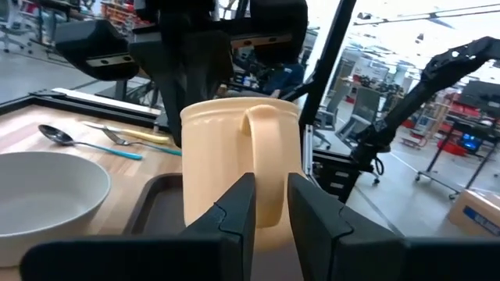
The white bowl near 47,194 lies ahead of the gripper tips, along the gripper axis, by 0.215 metres.
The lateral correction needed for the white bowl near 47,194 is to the left.
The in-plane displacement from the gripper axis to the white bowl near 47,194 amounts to 0.306 metres to the left and 0.139 metres down.
